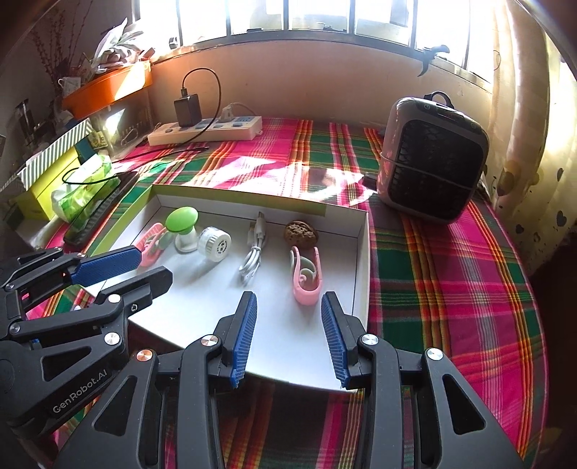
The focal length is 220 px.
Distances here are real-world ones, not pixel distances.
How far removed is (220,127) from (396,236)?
348 mm

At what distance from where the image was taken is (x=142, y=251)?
0.183 metres

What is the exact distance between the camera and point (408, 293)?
170mm

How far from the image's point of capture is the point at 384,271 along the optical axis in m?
0.187

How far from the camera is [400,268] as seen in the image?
0.616 ft

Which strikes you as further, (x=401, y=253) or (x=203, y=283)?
(x=401, y=253)

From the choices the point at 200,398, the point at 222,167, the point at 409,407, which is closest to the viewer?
the point at 200,398

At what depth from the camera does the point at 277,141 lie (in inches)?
14.19

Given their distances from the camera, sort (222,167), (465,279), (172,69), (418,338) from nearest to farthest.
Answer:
(418,338) < (465,279) < (222,167) < (172,69)

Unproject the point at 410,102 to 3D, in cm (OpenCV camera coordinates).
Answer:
(11.9, -13.3, 15.7)

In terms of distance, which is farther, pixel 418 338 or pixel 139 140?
pixel 139 140

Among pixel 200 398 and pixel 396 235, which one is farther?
pixel 396 235

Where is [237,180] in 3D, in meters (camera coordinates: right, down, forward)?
(-0.064, -0.079, 0.276)

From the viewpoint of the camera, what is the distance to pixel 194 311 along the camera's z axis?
0.162 metres

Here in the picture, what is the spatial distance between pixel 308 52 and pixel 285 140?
229mm

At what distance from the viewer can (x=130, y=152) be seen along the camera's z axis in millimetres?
399

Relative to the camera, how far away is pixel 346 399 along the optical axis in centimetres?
11.9

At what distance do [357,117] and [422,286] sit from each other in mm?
412

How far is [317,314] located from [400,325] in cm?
6.9

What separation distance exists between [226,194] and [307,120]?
334 mm

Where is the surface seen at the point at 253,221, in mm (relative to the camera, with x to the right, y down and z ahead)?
(-34, -21, 224)

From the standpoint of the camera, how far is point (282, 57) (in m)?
0.360

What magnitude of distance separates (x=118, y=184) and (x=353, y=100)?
1.665 feet
